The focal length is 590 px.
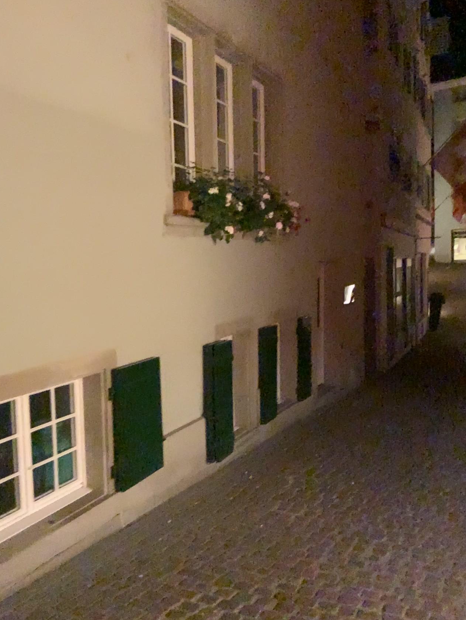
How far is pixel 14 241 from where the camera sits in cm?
312

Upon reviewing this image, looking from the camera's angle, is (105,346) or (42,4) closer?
(42,4)

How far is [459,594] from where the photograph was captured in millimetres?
3198

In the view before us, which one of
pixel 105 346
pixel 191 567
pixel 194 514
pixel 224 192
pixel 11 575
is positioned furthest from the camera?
pixel 224 192

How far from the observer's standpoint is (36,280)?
10.8 feet

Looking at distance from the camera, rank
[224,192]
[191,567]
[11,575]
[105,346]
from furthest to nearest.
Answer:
1. [224,192]
2. [105,346]
3. [191,567]
4. [11,575]

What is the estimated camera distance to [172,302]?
4.66 m

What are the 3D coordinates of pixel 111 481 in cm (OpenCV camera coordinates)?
(-82, 116, 399)

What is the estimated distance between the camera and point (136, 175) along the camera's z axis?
4.15 meters

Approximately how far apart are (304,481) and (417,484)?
0.89 meters

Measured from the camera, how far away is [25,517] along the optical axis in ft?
11.2

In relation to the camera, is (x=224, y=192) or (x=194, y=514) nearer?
(x=194, y=514)

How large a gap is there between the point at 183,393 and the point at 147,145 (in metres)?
2.01

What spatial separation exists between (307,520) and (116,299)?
2.01 meters

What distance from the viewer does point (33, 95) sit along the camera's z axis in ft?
10.6

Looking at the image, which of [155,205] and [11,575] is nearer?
[11,575]

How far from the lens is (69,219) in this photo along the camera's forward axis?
3.53 meters

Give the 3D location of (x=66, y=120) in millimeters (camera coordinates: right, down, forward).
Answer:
(-987, -1130, 3472)

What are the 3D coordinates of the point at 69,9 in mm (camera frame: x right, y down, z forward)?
(-960, -1768, 3428)

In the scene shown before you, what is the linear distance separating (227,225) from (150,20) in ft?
5.27

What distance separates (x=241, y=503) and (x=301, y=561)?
0.97 m

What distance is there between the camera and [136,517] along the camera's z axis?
411 centimetres

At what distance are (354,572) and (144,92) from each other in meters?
3.45
